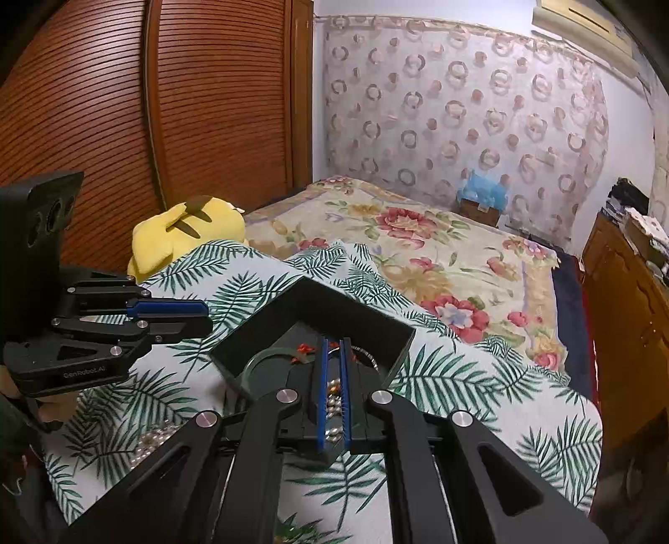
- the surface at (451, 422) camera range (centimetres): 6.2
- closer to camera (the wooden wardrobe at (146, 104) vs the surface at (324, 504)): surface at (324, 504)
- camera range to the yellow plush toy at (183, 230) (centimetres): 62.2
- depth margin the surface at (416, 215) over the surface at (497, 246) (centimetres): 18.0
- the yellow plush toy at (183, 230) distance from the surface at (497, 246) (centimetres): 119.7
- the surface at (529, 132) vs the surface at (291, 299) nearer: surface at (291, 299)
